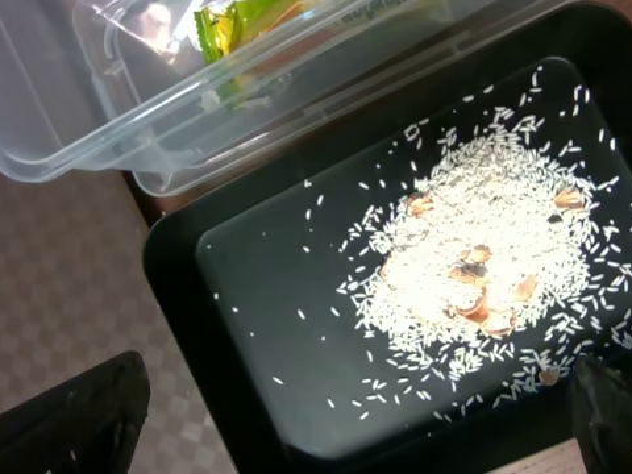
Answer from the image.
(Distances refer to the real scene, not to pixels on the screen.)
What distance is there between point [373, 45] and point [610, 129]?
My estimate is 13.5 cm.

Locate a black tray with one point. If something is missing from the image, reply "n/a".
[265, 356]

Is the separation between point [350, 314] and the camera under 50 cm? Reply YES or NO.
YES

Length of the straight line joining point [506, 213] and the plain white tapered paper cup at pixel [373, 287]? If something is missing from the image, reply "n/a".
n/a

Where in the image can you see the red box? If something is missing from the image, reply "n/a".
n/a

